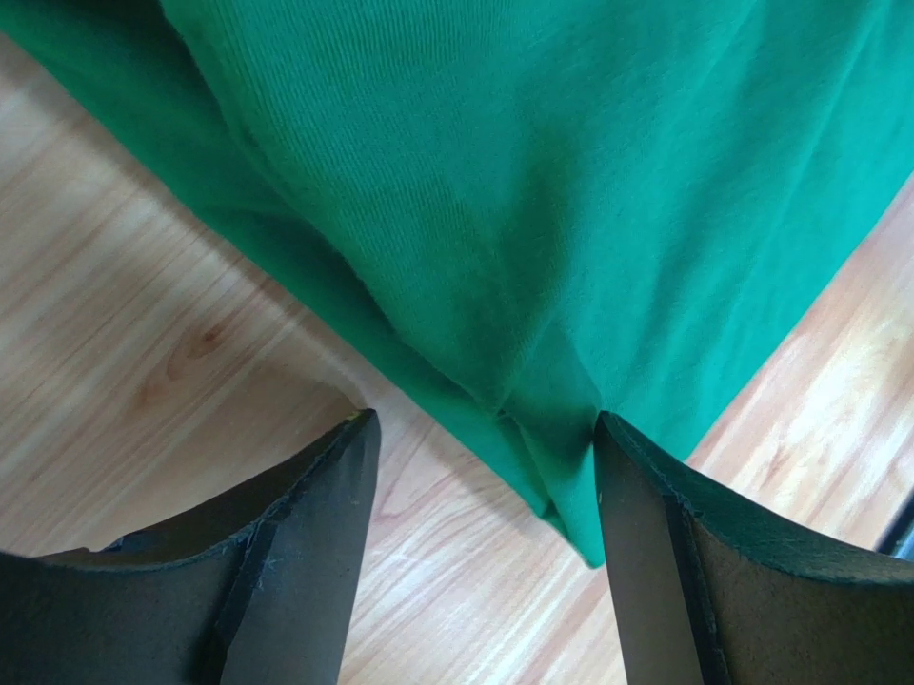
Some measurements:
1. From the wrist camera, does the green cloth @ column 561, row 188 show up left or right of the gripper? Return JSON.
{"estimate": "right"}
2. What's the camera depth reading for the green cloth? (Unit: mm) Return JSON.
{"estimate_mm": 104}
